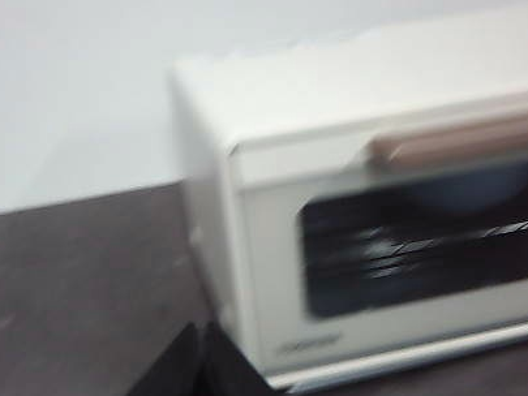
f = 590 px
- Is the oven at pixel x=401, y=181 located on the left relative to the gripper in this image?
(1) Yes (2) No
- 2
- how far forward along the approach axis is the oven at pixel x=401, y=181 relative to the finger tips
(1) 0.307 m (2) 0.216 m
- 2
